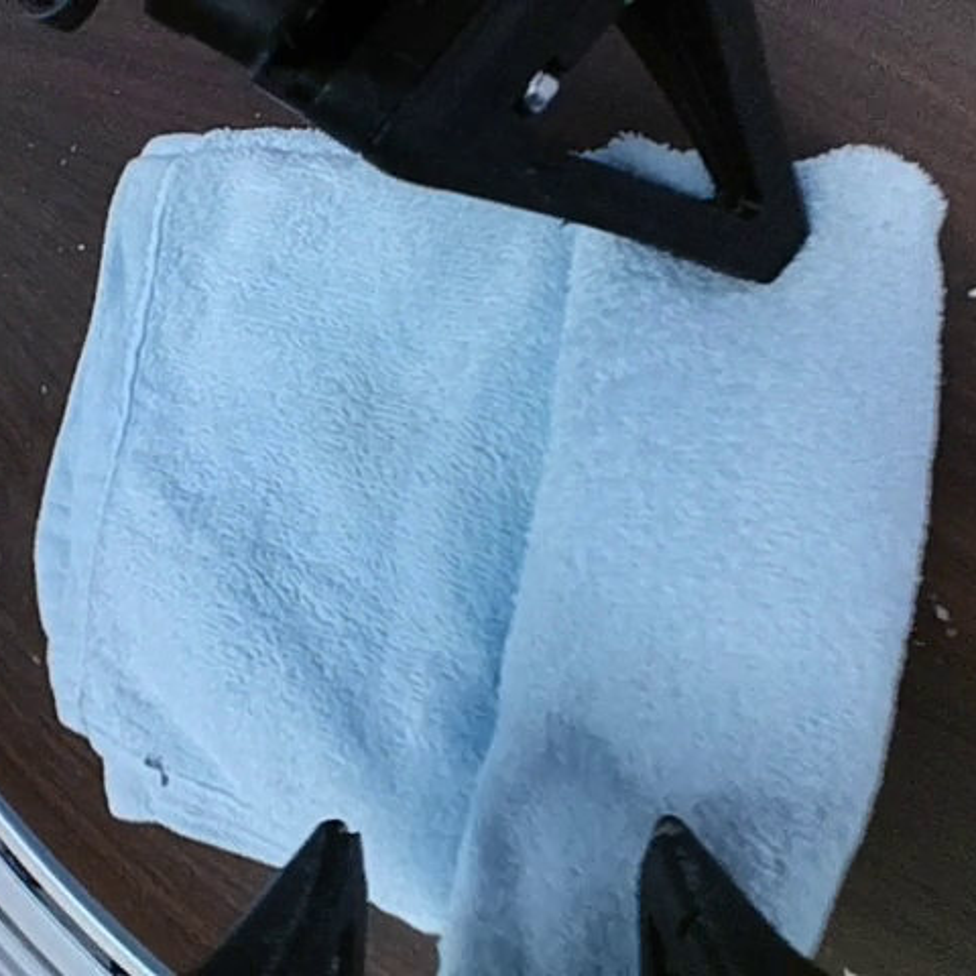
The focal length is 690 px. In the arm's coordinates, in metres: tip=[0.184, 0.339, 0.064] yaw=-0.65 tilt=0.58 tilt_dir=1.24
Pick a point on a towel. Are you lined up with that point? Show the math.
Towel: at (484, 533)
Spot straight below the gripper: (519, 816)
Offset right in the image ≈ -0.008 m
Offset up in the image ≈ 0.050 m
Image right, in the arm's axes = (cos(yaw), sin(yaw)) = (cos(-0.65), sin(-0.65)) = (0.796, -0.605)
Image up, in the arm's axes = (-sin(yaw), cos(yaw)) = (0.605, 0.796)
Move = offset right × image right + offset up × image up = -0.008 × (0.796, -0.605) + 0.050 × (0.605, 0.796) = (0.024, 0.045) m
Target = tip + move = (0.184, 0.339) + (0.024, 0.045) = (0.208, 0.384) m
Length of the move = √(0.024² + 0.045²) = 0.051 m
Lined up (within 0.02 m)? 0.051 ≥ 0.02, so no
